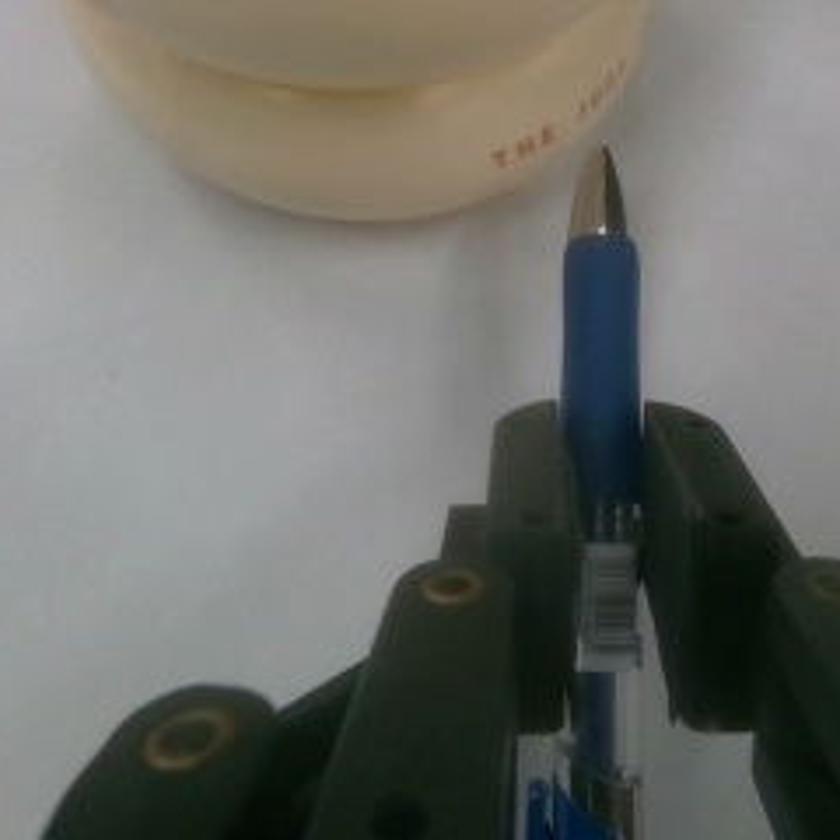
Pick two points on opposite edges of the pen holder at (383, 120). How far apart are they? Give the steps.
Actual size: about 7.9 cm
Edges: (127, 110), (603, 110)
Size in the image = 603 - 127 = 476 px
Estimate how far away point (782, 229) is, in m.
0.151
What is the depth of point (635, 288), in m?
0.097
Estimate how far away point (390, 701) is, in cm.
5.5
